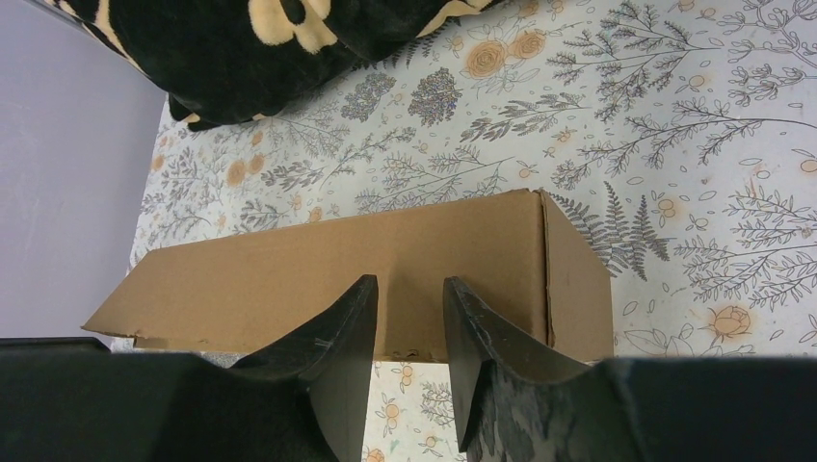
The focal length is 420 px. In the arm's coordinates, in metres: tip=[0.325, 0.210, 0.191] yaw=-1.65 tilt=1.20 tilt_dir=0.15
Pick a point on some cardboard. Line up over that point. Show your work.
Cardboard: at (214, 295)
Spot straight below the gripper: (418, 288)
Error right in the image: about -0.121 m
Error up in the image: about 0.004 m
Image right, in the arm's axes = (cos(yaw), sin(yaw)) = (cos(-1.65), sin(-1.65)) = (-0.079, -0.997)
Image up, in the arm's axes = (-sin(yaw), cos(yaw)) = (0.997, -0.079)
Move = error right * image right + error up * image up = -0.121 * (-0.079, -0.997) + 0.004 * (0.997, -0.079) = (0.014, 0.120) m
New position = tip + move = (0.325, 0.210) + (0.014, 0.120) = (0.339, 0.330) m
Distance to move = sqrt(0.014^2 + 0.120^2) = 0.121 m
Already lined up (within 0.02 m)? 0.121 >= 0.02, so no
